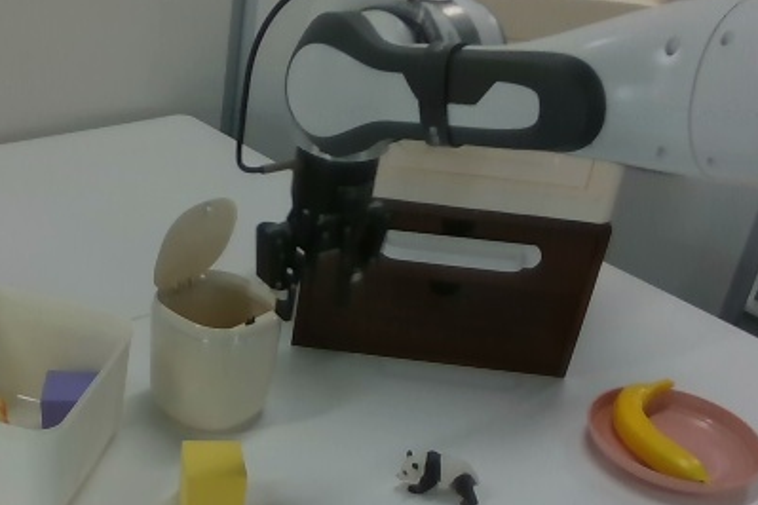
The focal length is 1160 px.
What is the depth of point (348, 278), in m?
1.12
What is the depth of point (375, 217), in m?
1.09
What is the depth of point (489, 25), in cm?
87.0
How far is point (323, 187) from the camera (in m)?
1.01
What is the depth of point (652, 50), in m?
0.69
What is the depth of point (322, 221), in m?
1.05
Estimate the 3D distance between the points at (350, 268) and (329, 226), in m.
0.08
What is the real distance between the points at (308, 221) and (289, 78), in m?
0.20
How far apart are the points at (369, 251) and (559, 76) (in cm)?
41.3
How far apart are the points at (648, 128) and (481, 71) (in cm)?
11.0
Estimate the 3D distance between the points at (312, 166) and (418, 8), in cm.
18.2
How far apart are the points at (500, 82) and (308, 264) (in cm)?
35.1
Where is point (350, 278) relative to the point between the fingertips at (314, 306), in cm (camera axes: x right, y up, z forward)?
3.4, 2.7, -0.8
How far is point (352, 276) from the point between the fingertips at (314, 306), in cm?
4.7
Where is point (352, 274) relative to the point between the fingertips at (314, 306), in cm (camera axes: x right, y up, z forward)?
3.5, 3.0, -1.2
